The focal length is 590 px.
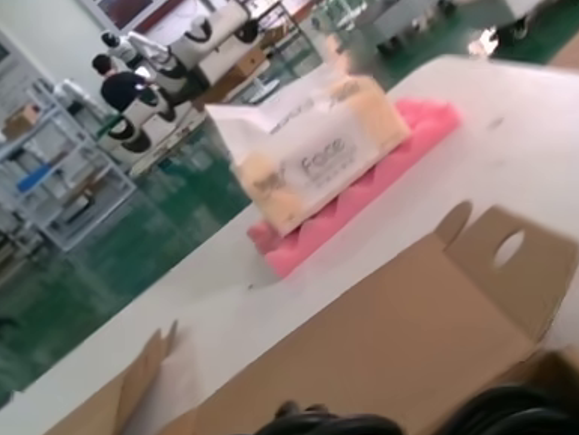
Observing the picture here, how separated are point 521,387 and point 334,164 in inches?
13.29

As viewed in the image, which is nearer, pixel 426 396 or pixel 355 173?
pixel 426 396

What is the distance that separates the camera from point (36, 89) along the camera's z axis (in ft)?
22.519

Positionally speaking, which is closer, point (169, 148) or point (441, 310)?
point (441, 310)

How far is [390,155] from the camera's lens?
1.821 ft

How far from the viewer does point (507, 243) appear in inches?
13.33

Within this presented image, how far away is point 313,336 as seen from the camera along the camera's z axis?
1.421ft

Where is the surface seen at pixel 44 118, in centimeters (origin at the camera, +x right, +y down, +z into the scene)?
(-247.6, -100.0, 618.3)

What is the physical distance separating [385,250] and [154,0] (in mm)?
6948

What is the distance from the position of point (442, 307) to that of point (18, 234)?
6.732m

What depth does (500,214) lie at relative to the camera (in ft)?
1.152

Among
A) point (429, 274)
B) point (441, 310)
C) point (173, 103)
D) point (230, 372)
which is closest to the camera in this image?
point (441, 310)

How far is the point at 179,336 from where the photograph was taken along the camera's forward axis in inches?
24.63

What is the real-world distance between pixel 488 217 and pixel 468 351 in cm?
11.9

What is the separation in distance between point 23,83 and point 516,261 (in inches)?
290.14

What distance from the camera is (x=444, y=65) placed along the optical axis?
2.365 feet

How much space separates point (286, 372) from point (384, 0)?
10.560 feet

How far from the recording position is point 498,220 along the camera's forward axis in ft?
1.141

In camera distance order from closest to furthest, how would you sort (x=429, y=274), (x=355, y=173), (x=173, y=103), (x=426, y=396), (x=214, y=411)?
(x=426, y=396)
(x=429, y=274)
(x=214, y=411)
(x=355, y=173)
(x=173, y=103)

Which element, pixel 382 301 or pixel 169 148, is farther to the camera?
pixel 169 148

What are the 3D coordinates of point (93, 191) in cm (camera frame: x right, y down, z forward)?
(-203.3, -26.1, 631.5)

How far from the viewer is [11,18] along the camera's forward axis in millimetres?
6764

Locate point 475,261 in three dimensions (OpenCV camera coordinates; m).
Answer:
(0.112, 0.026, 0.346)
